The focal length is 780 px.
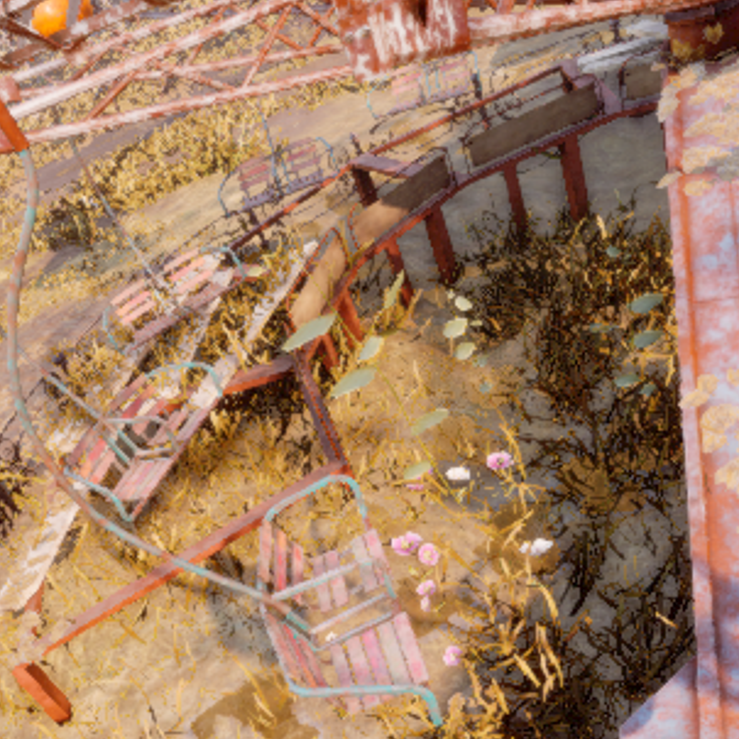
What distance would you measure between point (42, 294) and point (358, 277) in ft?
25.3

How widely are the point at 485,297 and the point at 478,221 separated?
2499mm

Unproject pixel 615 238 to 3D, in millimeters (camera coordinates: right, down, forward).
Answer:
(2488, -1312, 8826)

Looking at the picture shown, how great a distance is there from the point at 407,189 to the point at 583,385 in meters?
3.34

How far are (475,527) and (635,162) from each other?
24.9 feet

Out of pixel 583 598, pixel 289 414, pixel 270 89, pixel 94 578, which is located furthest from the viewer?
pixel 289 414

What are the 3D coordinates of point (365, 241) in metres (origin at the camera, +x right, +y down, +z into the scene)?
(-0.10, -1.33, 8.63)

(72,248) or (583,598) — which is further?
(72,248)

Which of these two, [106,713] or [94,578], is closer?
[106,713]

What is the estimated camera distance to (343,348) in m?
7.98

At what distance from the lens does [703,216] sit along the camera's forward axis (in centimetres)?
504

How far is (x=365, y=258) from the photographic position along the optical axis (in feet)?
28.3

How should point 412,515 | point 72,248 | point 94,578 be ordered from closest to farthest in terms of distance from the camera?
point 412,515
point 94,578
point 72,248

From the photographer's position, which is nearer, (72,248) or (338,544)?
(338,544)

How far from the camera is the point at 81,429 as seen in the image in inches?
279

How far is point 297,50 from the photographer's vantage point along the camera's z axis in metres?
5.57

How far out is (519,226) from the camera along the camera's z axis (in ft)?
32.3

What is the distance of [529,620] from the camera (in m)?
4.92

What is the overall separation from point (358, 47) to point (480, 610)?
4230mm

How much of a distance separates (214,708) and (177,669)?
51 cm

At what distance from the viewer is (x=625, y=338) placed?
7.04m

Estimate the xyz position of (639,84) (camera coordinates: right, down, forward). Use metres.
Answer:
(2.82, -3.02, 9.34)

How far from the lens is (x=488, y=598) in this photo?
4.75 m
